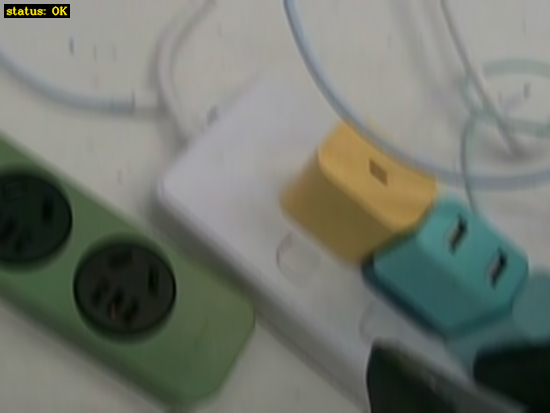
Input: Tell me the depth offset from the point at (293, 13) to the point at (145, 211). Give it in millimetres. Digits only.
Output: -57
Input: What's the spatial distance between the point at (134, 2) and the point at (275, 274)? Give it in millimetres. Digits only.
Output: 144
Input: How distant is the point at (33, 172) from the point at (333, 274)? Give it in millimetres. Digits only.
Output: 118
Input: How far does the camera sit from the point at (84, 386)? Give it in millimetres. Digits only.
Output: 254
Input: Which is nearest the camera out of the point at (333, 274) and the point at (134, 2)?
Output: point at (333, 274)
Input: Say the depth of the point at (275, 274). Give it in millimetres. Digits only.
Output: 265
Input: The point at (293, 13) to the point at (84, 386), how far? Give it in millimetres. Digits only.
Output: 199
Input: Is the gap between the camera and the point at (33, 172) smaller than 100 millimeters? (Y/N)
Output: N
